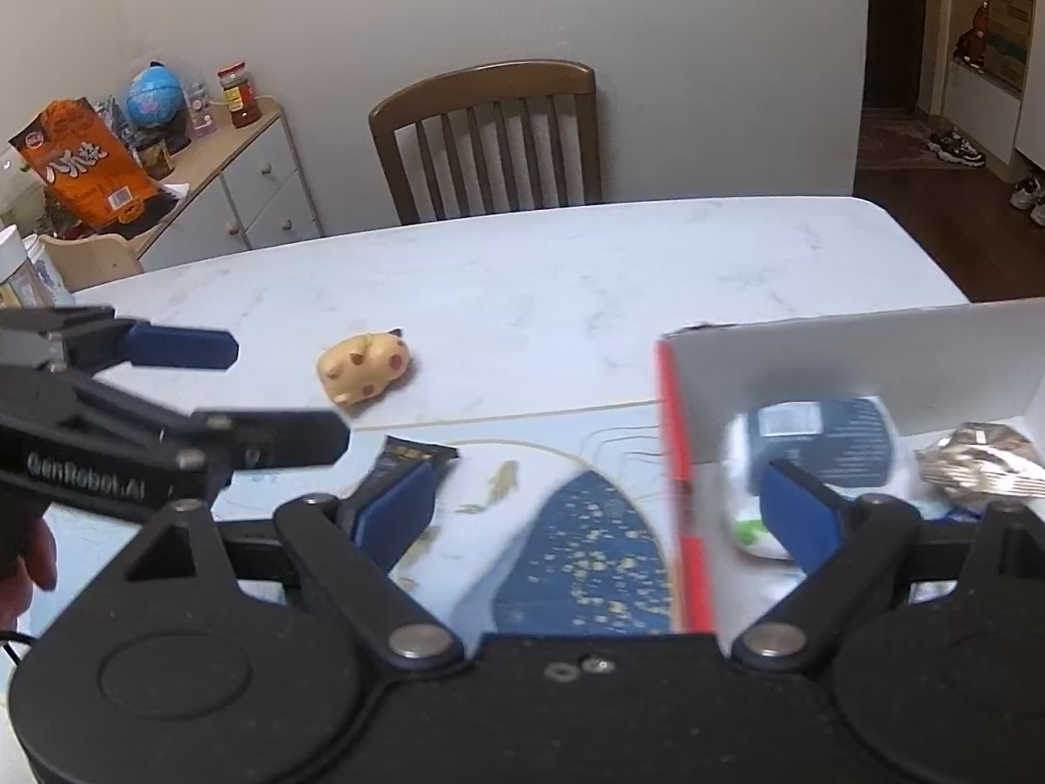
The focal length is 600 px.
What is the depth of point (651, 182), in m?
1.342
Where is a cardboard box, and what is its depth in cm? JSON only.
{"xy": [871, 358], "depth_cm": 33.1}
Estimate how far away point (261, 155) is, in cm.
106.8
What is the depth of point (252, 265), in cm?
65.2
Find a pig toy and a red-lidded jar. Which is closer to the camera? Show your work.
Pig toy: pixel (364, 369), depth: about 43.4 cm
Red-lidded jar: pixel (237, 95), depth: about 105.2 cm
Compare the depths: 43.4 < 105.2
Answer: pig toy
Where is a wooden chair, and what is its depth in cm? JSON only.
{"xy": [488, 139], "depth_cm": 122.4}
